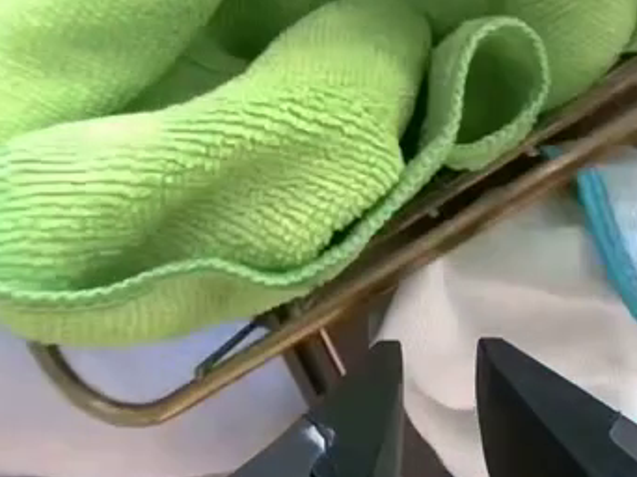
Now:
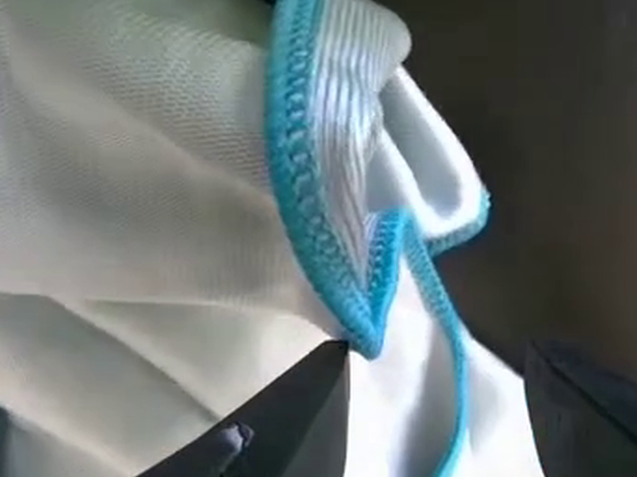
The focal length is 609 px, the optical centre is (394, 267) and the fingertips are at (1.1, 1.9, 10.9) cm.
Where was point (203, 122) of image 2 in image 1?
[565, 278]
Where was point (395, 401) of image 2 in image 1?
out of view
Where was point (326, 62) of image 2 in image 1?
[626, 222]
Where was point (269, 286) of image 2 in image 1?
[625, 360]
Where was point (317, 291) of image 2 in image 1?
out of view
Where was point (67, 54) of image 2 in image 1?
[482, 271]
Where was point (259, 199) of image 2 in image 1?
[605, 309]
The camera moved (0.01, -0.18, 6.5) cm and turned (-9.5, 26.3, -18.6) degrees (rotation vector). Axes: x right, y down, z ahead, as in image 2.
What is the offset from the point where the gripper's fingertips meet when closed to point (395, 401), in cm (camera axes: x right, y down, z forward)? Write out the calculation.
Same point in image 1: out of view, so can't triangulate
Depth ≈ 15.8 cm
Right of the camera = (x - centre x) · depth / focal length = (395 - 394) · 15.8 / 609 = 0.0 cm
Down from the camera = (y - centre y) · depth / focal length = (401 - 267) · 15.8 / 609 = 3.5 cm
Offset = (right, down, depth) - fingertips = (0.0, 3.5, 15.8) - (1.1, 1.9, 10.9) = (-1.1, 1.6, 4.9) cm
If I closed now, would that point be between the fingertips? no
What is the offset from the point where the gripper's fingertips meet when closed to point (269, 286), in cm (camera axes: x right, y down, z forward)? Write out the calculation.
Same point in image 1: (625, 360)
Lens distortion: small
Corrected for the turn = (625, 360) rotated by (9.5, -26.3, 18.6) degrees = (315, 276)
Disparity in x = 315 - 269 = 46 px
Pixels from centre = 315 - 394 = -79 px
Depth = (focal length · move right - pixels from centre · move ahead) / disparity = (609 · 0.01 - (-79) · 6.5) / 46 = (6.09 - (-513.5)) / 46 = 519.59 / 46 = 11.3 cm
Right of the camera = (x - centre x) · depth / focal length = (269 - 394) · 11.3 / 609 = -2.3 cm
Down from the camera = (y - centre y) · depth / focal length = (286 - 267) · 11.3 / 609 = 0.4 cm
Offset = (right, down, depth) - fingertips = (-2.3, 0.4, 11.3) - (1.1, 1.9, 10.9) = (-3.4, -1.5, 0.4) cm
If I closed now, would that point be between the fingertips? maybe
